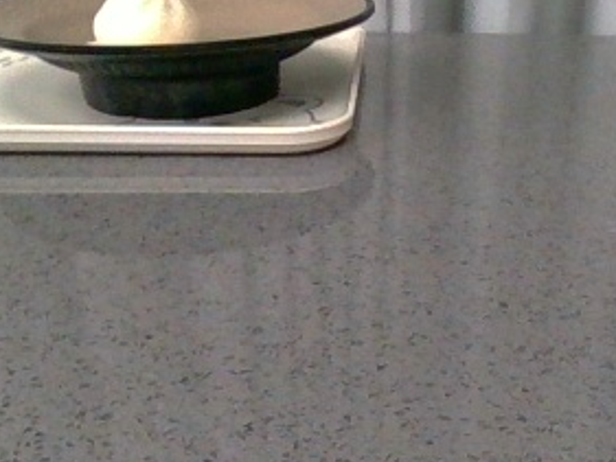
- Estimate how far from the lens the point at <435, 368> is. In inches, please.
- 9.9 inches
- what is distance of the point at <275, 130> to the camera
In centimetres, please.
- 42.3 centimetres
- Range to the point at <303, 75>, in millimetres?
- 560 millimetres
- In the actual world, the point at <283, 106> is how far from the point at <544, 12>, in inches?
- 12.5 inches
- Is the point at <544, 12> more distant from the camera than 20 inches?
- yep
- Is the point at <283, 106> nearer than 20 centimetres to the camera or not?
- nope
